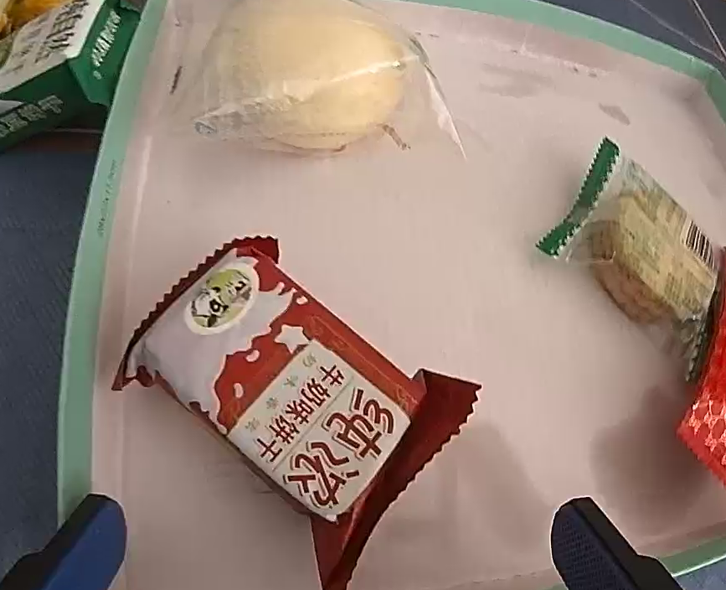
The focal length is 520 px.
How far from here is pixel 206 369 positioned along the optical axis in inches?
4.38

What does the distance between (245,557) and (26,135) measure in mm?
158

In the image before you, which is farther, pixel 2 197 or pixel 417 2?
pixel 417 2

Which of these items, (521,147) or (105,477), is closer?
(105,477)

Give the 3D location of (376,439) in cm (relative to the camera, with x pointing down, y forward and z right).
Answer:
(3.2, 11.1, 0.3)

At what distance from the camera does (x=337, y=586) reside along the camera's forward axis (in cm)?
11.2

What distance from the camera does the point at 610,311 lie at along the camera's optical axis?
17.0cm

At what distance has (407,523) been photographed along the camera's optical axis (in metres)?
0.129

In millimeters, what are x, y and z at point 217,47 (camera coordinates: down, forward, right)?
(-73, 134, -41)

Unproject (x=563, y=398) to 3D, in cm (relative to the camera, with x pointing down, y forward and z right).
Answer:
(3.2, 15.2, 6.4)

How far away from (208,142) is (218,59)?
40mm

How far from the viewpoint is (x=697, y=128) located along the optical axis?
0.771 ft

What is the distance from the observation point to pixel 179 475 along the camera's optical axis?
0.123 meters

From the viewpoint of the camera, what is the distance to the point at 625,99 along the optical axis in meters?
0.227

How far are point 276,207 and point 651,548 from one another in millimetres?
169

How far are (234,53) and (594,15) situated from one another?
24.1 cm

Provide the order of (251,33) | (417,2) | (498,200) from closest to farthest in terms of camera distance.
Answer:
(251,33)
(498,200)
(417,2)

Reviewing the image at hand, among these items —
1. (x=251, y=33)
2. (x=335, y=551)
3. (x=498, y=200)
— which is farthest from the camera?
(x=498, y=200)

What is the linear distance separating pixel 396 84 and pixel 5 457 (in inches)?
6.25

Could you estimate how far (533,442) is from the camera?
0.145 meters

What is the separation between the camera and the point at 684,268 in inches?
6.29

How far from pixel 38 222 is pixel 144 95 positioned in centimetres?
5.6

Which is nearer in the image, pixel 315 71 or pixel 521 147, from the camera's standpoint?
pixel 315 71
